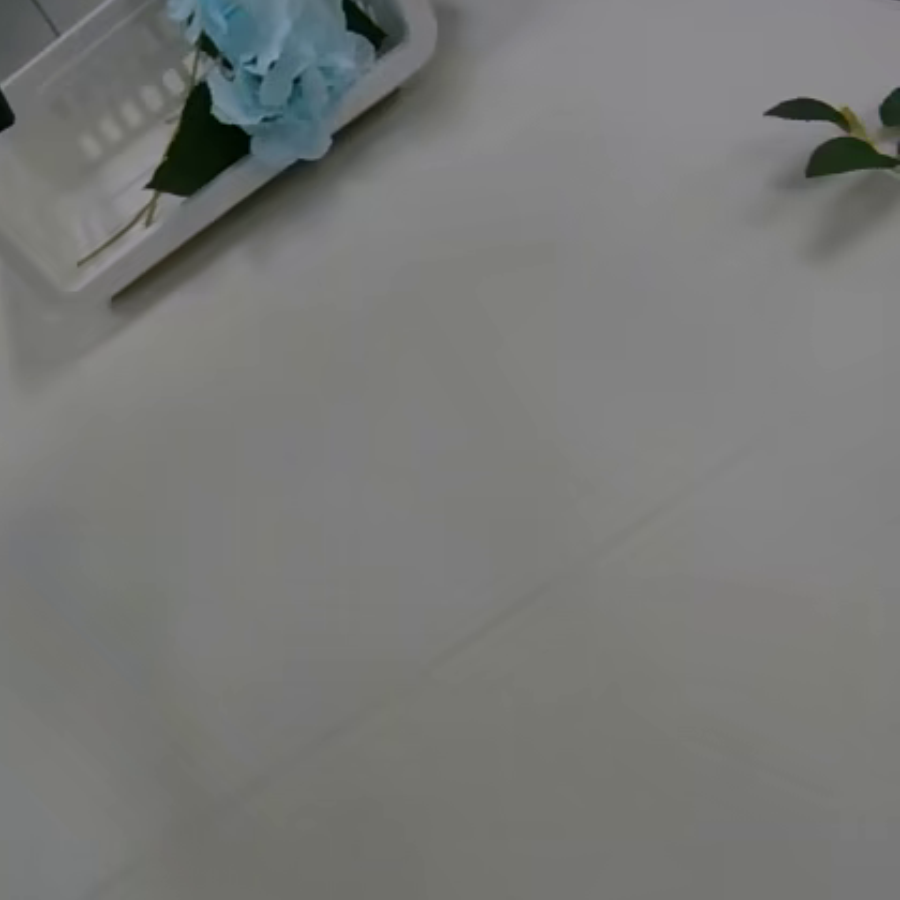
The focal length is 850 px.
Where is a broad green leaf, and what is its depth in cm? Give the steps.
Pixel: (198, 148)
Edge pixels: (175, 135), (233, 162)
Size in pixels = √((233 - 175)² + (162 - 135)²) = 64 px
Real size ≈ 4.6 cm
Depth = focal length × real size / size in pixels = 850 × 4.6 / 64 = 61.1 cm
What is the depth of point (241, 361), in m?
0.569
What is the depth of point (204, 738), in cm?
41.7
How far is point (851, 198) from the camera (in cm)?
41.2
